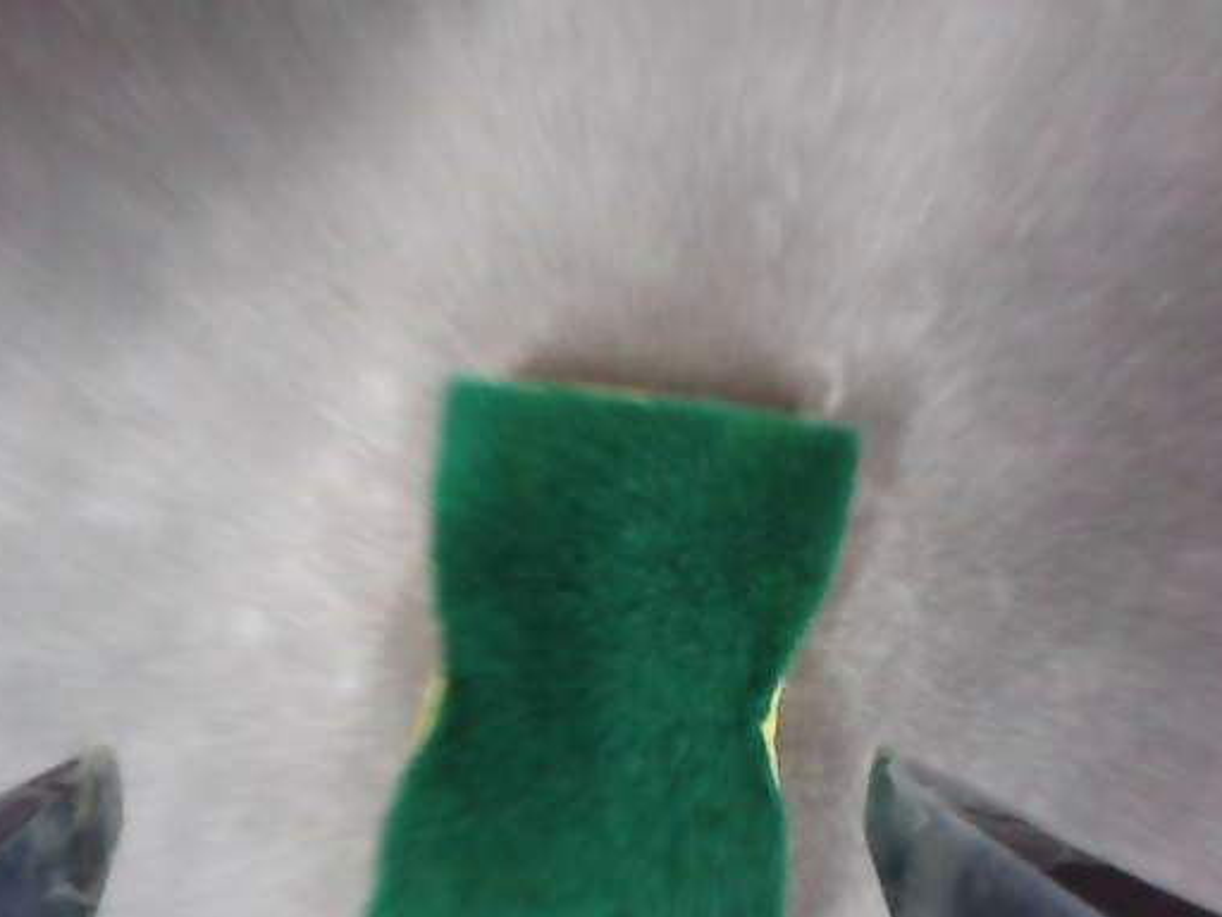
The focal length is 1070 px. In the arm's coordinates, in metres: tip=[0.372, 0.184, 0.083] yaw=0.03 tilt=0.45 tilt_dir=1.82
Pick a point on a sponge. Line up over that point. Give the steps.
Sponge: pixel (612, 693)
Going straight down, the gripper lands at: (521, 748)
Error right in the image ≈ 0.014 m
Error up in the image ≈ 0.010 m
Image right, in the arm's axes = (cos(yaw), sin(yaw)) = (cos(0.03), sin(0.03)) = (1.000, 0.030)
Image up, in the arm's axes = (-sin(yaw), cos(yaw)) = (-0.030, 1.000)
Move = error right · image right + error up · image up = 0.014 · (1.000, 0.030) + 0.010 · (-0.030, 1.000) = (0.014, 0.010) m
New position = tip + move = (0.372, 0.184) + (0.014, 0.010) = (0.386, 0.194) m
Length of the move = √(0.014² + 0.010²) = 0.017 m
Lined up before moving (within 0.02 m)? 0.017 < 0.02, so yes
